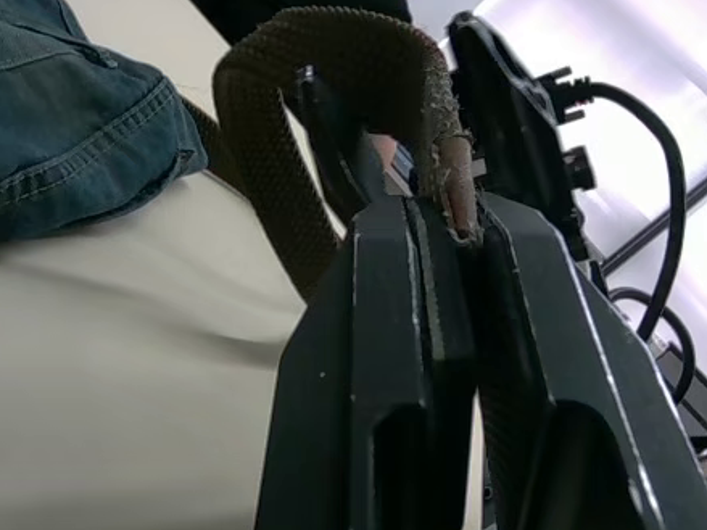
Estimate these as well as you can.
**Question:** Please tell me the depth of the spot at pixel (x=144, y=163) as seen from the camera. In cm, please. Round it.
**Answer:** 32 cm

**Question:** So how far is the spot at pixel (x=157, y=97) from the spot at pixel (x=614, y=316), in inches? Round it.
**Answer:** 14 in

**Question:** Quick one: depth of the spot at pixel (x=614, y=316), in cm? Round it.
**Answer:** 7 cm

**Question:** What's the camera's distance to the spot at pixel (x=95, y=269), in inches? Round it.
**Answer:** 10 in

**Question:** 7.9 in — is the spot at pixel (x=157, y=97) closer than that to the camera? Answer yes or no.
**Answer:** No

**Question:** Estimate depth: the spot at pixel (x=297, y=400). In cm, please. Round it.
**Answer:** 6 cm

